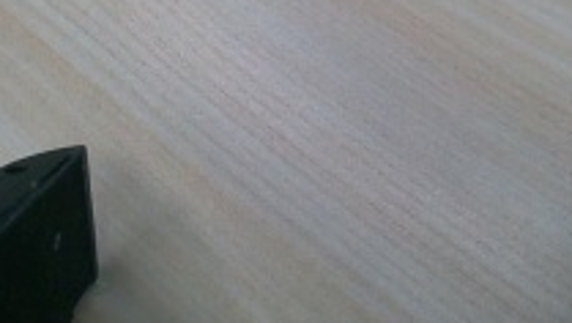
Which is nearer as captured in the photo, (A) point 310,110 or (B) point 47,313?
(B) point 47,313

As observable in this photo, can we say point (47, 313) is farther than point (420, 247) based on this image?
No

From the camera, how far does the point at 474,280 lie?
97mm

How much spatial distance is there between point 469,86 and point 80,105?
7.4 cm

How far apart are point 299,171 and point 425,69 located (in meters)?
0.032

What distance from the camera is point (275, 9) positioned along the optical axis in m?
0.121

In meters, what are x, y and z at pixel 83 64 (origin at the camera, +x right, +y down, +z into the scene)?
(-0.040, -0.019, 0.117)

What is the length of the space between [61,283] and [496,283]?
0.066 m

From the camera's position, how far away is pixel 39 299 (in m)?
0.071

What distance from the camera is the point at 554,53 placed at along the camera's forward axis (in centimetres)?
11.4

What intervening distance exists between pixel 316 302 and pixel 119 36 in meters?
0.065

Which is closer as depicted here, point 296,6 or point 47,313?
point 47,313

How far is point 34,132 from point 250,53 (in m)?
0.043

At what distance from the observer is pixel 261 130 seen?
0.361ft

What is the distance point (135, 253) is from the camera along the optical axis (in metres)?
0.102

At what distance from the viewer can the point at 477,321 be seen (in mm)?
95

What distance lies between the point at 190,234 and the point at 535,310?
0.058 m

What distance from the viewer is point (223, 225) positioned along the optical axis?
0.338 feet

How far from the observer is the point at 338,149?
0.108 metres

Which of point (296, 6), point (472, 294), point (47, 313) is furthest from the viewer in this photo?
point (296, 6)

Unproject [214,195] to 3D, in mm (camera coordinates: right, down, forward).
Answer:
(-12, 6, 105)

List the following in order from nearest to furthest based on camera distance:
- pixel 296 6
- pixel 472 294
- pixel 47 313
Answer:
pixel 47 313 → pixel 472 294 → pixel 296 6

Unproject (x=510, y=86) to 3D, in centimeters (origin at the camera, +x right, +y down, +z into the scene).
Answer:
(4.3, -1.4, 11.1)
